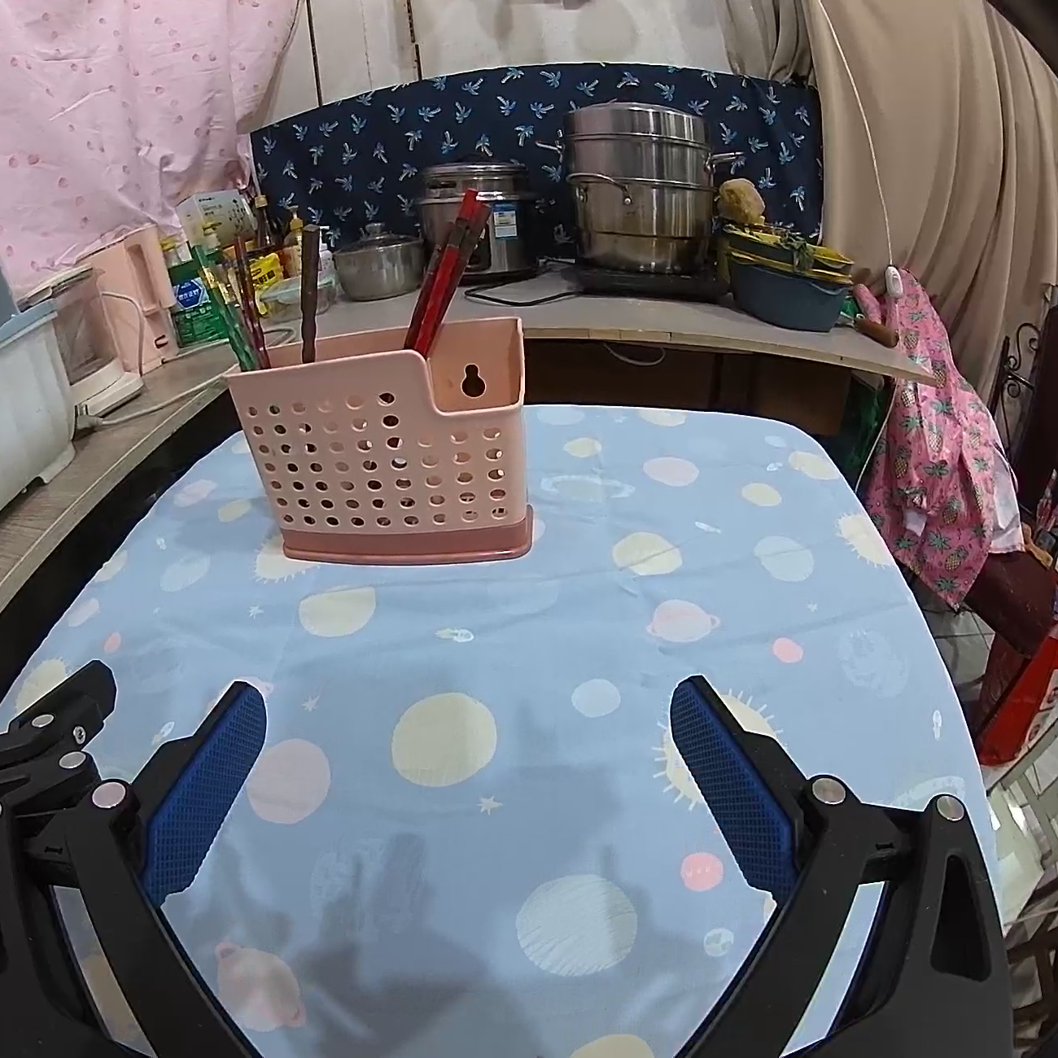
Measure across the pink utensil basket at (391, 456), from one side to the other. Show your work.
Physical size ≈ 15.9 cm
Opposite edges: (372, 331), (391, 564)
Size in the image = √((391 - 372)² + (564 - 331)²) = 234 px
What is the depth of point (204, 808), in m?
0.076
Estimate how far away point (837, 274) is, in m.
0.551
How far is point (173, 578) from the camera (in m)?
0.358
